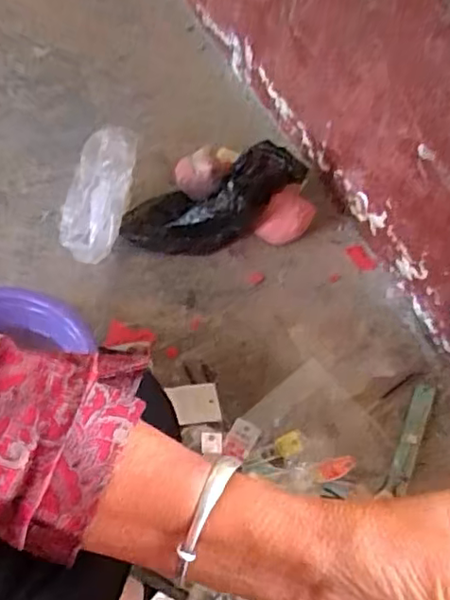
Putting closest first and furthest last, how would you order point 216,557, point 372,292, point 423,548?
point 423,548
point 216,557
point 372,292

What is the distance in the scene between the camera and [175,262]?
1.013 m

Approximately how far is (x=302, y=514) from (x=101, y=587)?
44.1 cm

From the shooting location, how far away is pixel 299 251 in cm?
107.7

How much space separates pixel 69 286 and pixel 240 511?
0.795 meters

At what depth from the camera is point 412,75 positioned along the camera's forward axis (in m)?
0.878

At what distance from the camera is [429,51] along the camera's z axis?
0.849m

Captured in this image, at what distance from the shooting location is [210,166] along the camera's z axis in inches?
42.00

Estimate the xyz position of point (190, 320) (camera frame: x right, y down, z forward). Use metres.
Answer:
(-0.054, 0.033, 0.938)

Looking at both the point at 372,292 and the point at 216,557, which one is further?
the point at 372,292

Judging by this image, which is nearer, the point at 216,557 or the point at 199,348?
the point at 216,557

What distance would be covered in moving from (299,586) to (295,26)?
1079 millimetres

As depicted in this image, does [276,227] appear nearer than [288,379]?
No

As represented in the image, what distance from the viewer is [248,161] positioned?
1072 millimetres

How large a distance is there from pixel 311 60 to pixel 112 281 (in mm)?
562

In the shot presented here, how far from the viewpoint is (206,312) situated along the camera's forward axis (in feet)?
3.080

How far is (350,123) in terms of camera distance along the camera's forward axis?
1059 millimetres

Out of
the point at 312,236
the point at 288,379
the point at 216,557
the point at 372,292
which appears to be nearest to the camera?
the point at 216,557

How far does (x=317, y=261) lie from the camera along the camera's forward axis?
1072 mm

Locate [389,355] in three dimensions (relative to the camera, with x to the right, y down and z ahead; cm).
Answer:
(24.2, 8.4, 91.7)

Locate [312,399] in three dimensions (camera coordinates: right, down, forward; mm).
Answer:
(122, 141, 857)

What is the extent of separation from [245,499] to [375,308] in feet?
2.414
